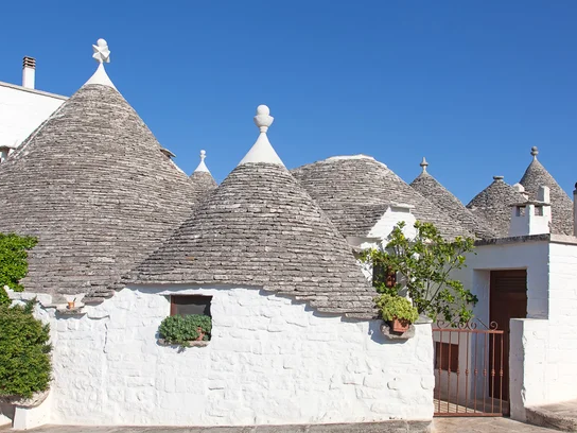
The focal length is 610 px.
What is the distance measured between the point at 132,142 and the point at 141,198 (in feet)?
6.65

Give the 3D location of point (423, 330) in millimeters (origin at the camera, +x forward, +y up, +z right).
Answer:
(9099, -1706, 2024)

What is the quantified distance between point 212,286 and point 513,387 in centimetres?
518

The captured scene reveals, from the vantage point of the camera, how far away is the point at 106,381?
953 centimetres

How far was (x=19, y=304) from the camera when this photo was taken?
1031 centimetres

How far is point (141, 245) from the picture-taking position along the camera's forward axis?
12266 mm

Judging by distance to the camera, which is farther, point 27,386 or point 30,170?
point 30,170

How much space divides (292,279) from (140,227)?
4764 mm

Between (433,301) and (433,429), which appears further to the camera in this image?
(433,301)

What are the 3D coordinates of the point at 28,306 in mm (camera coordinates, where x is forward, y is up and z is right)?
(10085, -1481, -4303)

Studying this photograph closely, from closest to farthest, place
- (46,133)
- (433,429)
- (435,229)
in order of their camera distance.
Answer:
(433,429) < (435,229) < (46,133)

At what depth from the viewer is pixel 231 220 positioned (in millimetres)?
10310

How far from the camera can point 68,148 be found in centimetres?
1421

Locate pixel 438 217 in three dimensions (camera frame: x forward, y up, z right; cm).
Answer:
(1571, -1, 388)

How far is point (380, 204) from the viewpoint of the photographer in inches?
565

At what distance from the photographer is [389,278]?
43.4 ft

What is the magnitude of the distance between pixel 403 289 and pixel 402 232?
1215mm

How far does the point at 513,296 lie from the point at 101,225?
27.0ft

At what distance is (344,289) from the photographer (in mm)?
9441

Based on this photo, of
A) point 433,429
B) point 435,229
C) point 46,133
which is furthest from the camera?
point 46,133

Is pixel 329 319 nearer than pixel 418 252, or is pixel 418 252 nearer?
pixel 329 319

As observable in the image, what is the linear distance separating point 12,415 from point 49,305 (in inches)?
76.3

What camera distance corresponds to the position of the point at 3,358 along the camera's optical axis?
9.18 m
